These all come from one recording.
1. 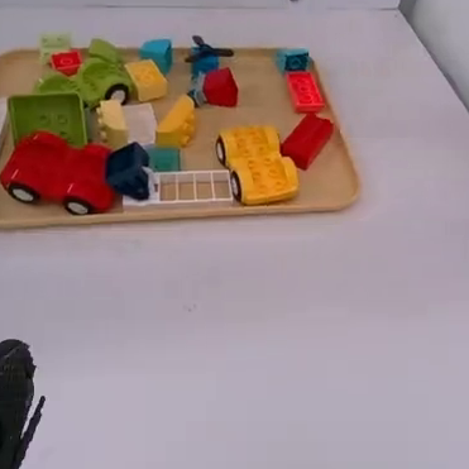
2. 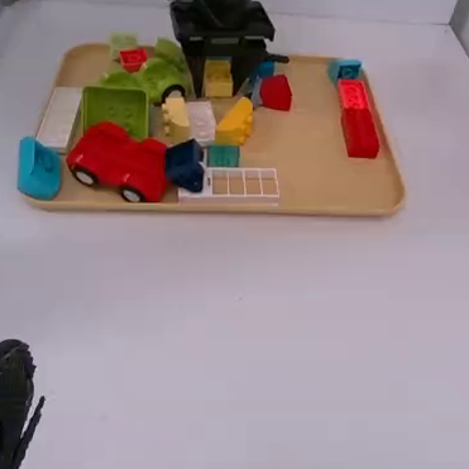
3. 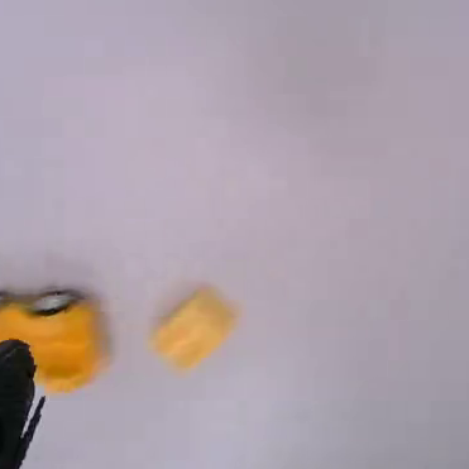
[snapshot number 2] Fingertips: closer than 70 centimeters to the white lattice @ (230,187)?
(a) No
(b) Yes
(b) Yes

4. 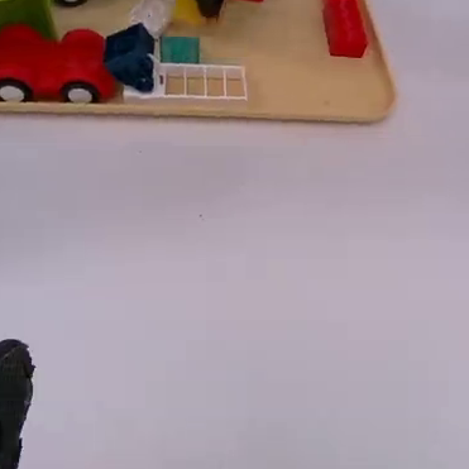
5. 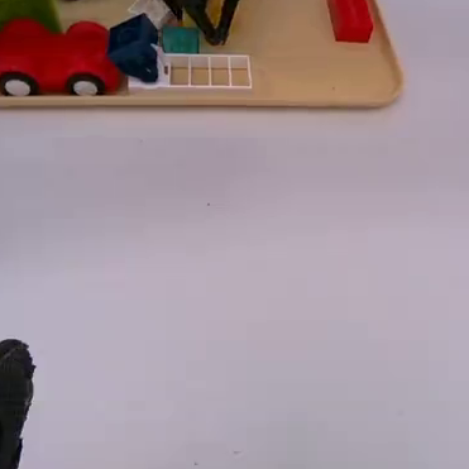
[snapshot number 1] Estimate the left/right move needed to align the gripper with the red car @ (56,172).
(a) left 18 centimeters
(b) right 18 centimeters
(a) left 18 centimeters

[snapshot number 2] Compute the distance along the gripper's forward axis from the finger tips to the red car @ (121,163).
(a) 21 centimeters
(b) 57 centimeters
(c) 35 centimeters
(c) 35 centimeters

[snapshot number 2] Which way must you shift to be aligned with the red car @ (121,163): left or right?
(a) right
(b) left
(b) left

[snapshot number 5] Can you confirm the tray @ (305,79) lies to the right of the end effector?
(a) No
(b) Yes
(b) Yes

